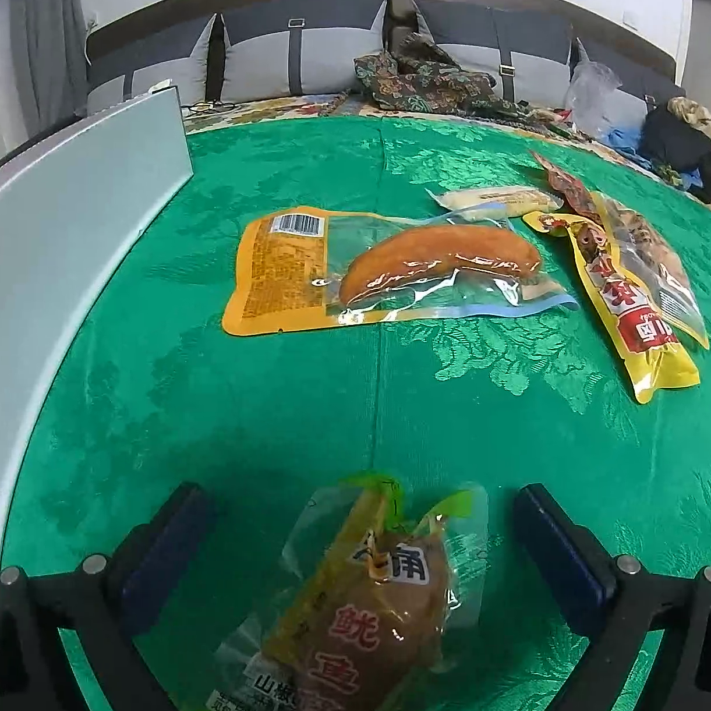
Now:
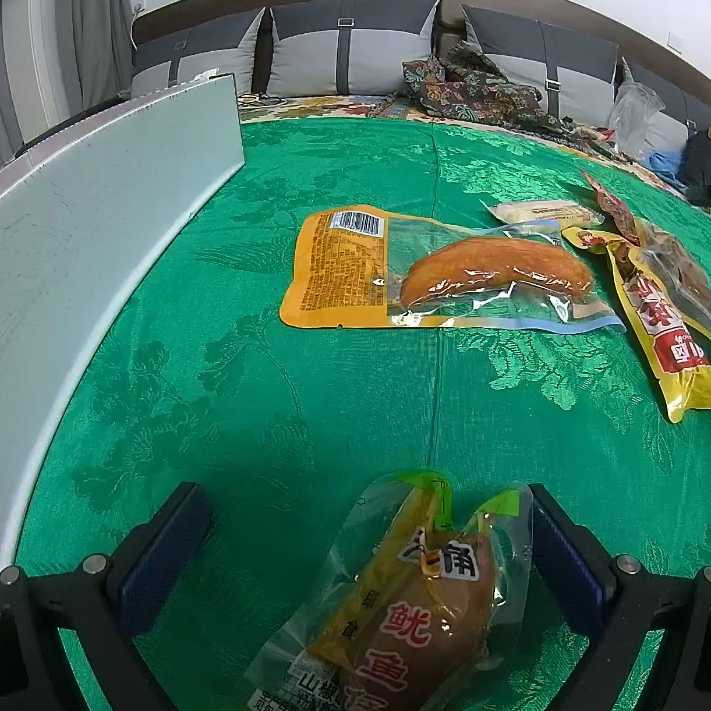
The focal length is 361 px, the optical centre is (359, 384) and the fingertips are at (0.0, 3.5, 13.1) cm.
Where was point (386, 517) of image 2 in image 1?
[337, 519]
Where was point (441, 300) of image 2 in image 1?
[381, 295]
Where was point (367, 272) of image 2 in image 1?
[305, 273]
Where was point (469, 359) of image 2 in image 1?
[412, 352]
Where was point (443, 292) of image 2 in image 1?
[382, 286]
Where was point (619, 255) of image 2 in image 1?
[581, 236]
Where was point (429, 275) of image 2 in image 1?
[367, 270]
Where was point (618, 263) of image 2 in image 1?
[579, 245]
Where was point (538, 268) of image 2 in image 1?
[482, 253]
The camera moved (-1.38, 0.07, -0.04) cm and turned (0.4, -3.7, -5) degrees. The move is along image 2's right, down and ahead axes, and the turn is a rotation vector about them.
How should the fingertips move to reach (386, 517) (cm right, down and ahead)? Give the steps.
Same point in image 1: (337, 519)
Lens distortion: too large to triangulate
Depth by eye ≈ 10.8 cm
Right of the camera ≈ 0.9 cm
Down from the camera ≈ 4.2 cm
Offset = (right, down, depth) − fingertips = (0.9, 4.2, 10.8) − (0.0, 3.5, 13.1) = (0.9, 0.7, -2.3) cm
If I closed now, would that point be between the fingertips? yes
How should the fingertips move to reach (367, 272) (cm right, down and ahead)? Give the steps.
Same point in image 1: (305, 273)
Lens distortion: small
With the camera's turn undone = (305, 273) rotated by (-0.4, 3.7, 5) degrees = (338, 273)
Parallax in x = 338 − 367 = -29 px
Pixels from centre = 338 − 359 = -21 px
Depth = (focal length × move right − pixels from centre × move ahead) / parallax = (361 × (-1.38) − (-21) × (-0.04)) / (-29) = (-498.18 − 0.84) / (-29) = -499.02 / (-29) = 17.2 cm
Right of the camera ≈ 0.4 cm
Down from the camera ≈ -5.5 cm
Offset = (right, down, depth) − fingertips = (0.4, -5.5, 17.2) − (0.0, 3.5, 13.1) = (0.4, -9.0, 4.1) cm
If I closed now, would that point be between the fingertips? no
